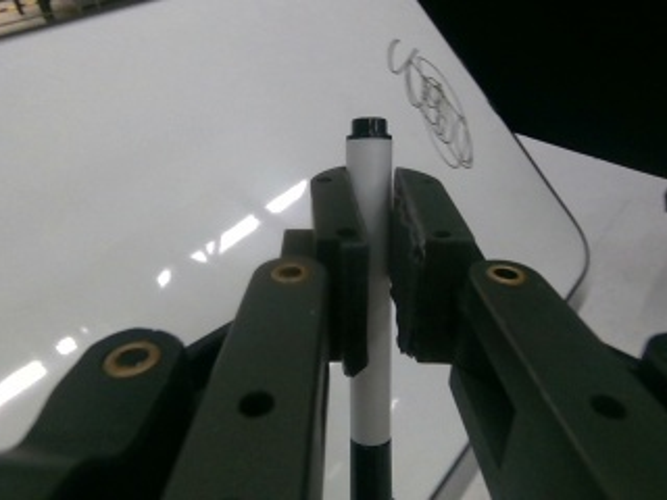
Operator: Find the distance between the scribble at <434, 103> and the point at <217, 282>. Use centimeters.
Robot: Around 20.3 centimeters
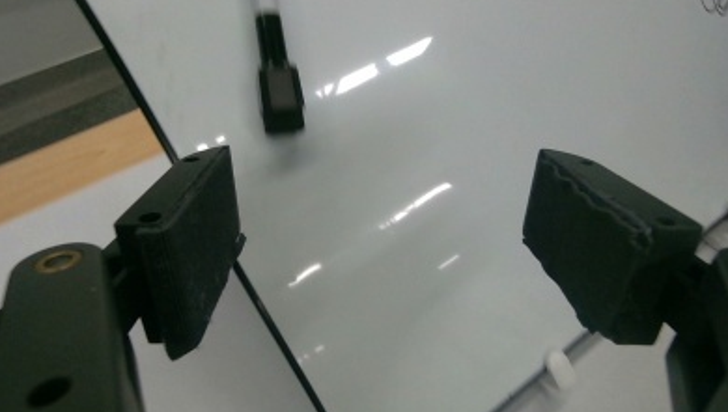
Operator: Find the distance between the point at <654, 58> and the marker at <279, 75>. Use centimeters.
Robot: Around 22.5 centimeters
